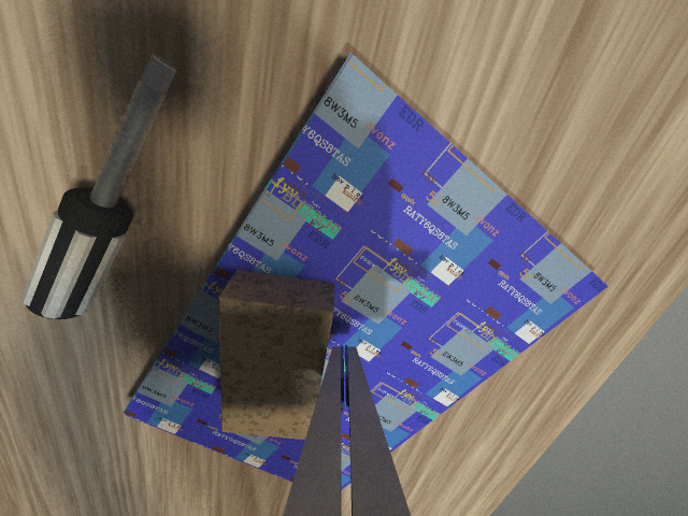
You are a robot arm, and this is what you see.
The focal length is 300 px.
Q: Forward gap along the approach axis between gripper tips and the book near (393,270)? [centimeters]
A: Close to 1.9 centimeters.
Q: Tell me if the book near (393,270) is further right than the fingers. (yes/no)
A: Yes.
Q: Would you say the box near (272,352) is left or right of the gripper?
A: The answer is left.
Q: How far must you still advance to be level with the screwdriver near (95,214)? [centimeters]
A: About 0.9 centimeters, forward only.
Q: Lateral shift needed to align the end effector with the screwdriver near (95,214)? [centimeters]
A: 9.9 centimeters left to line up with the screwdriver near (95,214).
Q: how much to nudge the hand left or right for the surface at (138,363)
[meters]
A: For the surface at (138,363): 0.126 meters left.
